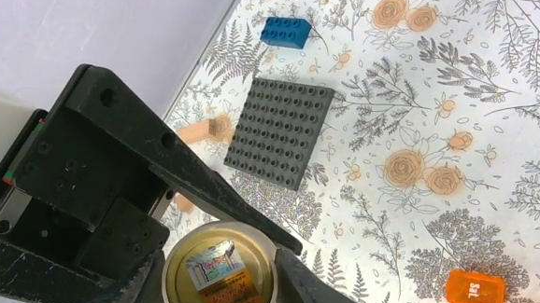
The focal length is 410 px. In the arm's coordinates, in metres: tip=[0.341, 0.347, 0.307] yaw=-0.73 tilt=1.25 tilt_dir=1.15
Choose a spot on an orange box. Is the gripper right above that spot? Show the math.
Orange box: at (476, 291)
Spot straight below the gripper: (220, 257)
Gap right in the image ≈ 0.027 m
Gap up in the image ≈ -0.006 m
Image right, in the arm's axes = (cos(yaw), sin(yaw)) = (cos(-0.73), sin(-0.73)) = (0.745, -0.667)
Image up, in the arm's axes = (-sin(yaw), cos(yaw)) = (0.667, 0.745)
Move = gap right · image right + gap up · image up = 0.027 · (0.745, -0.667) + (-0.006) · (0.667, 0.745) = (0.016, -0.022) m
New position = tip + move = (0.341, 0.347) + (0.016, -0.022) = (0.357, 0.325) m
Length of the move = √(0.016² + (-0.022)²) = 0.027 m
Lined up (within 0.02 m)? 0.027 ≥ 0.02, so no
